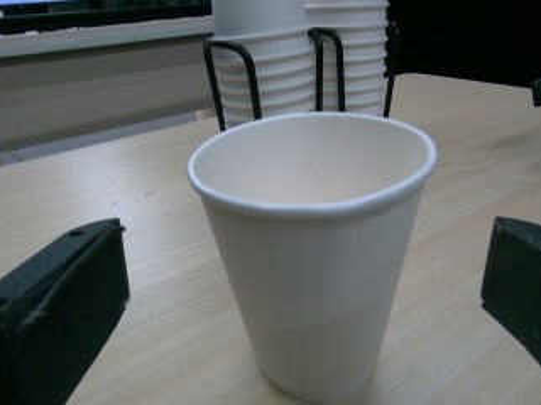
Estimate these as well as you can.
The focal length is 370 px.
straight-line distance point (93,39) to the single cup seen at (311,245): 137.8 centimetres
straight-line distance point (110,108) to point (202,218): 127.9 centimetres
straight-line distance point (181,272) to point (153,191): 14.4 centimetres
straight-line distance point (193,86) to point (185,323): 144.4 centimetres
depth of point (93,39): 121.7 centimetres
